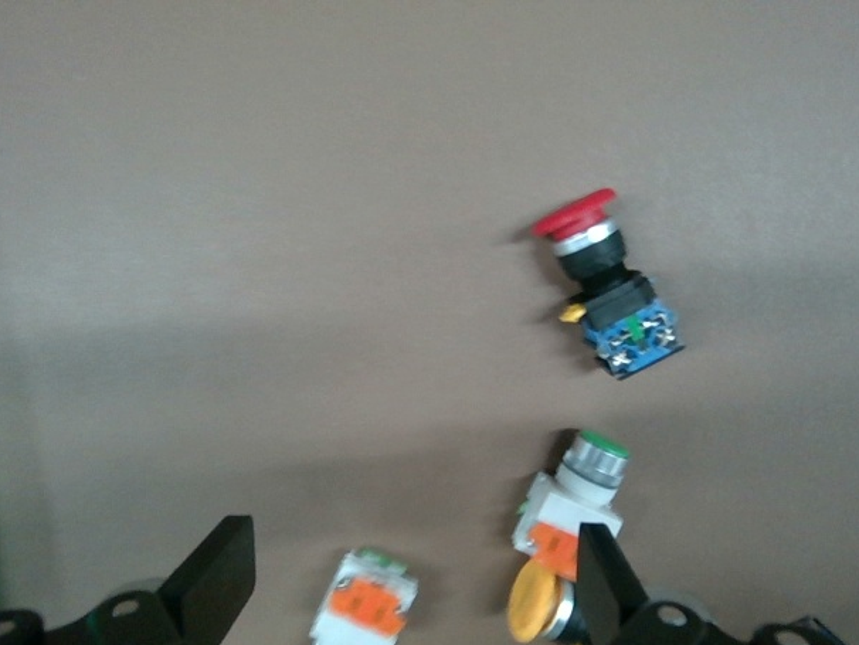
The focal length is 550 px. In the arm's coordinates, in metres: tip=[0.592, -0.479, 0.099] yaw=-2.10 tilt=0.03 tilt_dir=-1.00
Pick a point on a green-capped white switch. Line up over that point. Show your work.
Green-capped white switch: pixel (574, 503)
Where the gripper would land: (427, 461)
Offset right in the picture ≈ 0.066 m
Offset up in the picture ≈ -0.014 m
Picture right, in the arm's axes = (cos(yaw), sin(yaw)) = (cos(-2.10), sin(-2.10)) = (-0.505, -0.863)
Picture up, in the arm's axes = (-sin(yaw), cos(yaw)) = (0.863, -0.505)
Move = offset right * picture right + offset up * picture up = 0.066 * (-0.505, -0.863) + (-0.014) * (0.863, -0.505) = (-0.045, -0.050) m
Target = tip + move = (0.592, -0.479) + (-0.045, -0.050) = (0.547, -0.529) m
Length of the move = sqrt((-0.045)^2 + (-0.050)^2) = 0.067 m
Lined up to begin with (within 0.02 m)? 0.067 >= 0.02, so no
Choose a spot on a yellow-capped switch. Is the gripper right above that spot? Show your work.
Yellow-capped switch: pixel (535, 606)
Where the gripper would land: (427, 461)
Offset right in the picture ≈ 0.048 m
Offset up in the picture ≈ -0.061 m
Picture right, in the arm's axes = (cos(yaw), sin(yaw)) = (cos(-2.10), sin(-2.10)) = (-0.505, -0.863)
Picture up, in the arm's axes = (-sin(yaw), cos(yaw)) = (0.863, -0.505)
Move = offset right * picture right + offset up * picture up = 0.048 * (-0.505, -0.863) + (-0.061) * (0.863, -0.505) = (-0.077, -0.011) m
Target = tip + move = (0.592, -0.479) + (-0.077, -0.011) = (0.515, -0.490) m
Length of the move = sqrt((-0.077)^2 + (-0.011)^2) = 0.078 m
Lined up (within 0.02 m)? 0.078 >= 0.02, so no
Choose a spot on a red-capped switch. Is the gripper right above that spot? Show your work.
Red-capped switch: pixel (605, 282)
Where the gripper would land: (427, 461)
Offset right in the picture ≈ 0.079 m
Offset up in the picture ≈ 0.083 m
Picture right, in the arm's axes = (cos(yaw), sin(yaw)) = (cos(-2.10), sin(-2.10)) = (-0.505, -0.863)
Picture up, in the arm's axes = (-sin(yaw), cos(yaw)) = (0.863, -0.505)
Move = offset right * picture right + offset up * picture up = 0.079 * (-0.505, -0.863) + 0.083 * (0.863, -0.505) = (0.032, -0.110) m
Target = tip + move = (0.592, -0.479) + (0.032, -0.110) = (0.624, -0.589) m
Length of the move = sqrt(0.032^2 + (-0.110)^2) = 0.115 m
Lined up (within 0.02 m)? 0.115 >= 0.02, so no
